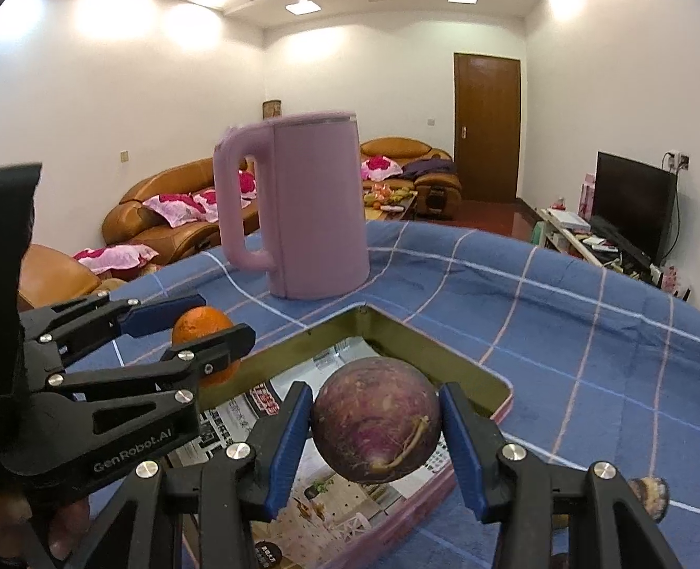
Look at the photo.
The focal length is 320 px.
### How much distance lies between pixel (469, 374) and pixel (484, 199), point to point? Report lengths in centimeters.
around 438.9 cm

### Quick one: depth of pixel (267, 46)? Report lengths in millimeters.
around 3622 mm

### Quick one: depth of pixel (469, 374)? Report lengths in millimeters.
around 199 mm

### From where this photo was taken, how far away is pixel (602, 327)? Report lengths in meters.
around 0.241 m

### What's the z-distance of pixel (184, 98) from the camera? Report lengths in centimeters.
around 260.7 cm

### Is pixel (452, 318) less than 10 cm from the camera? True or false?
false

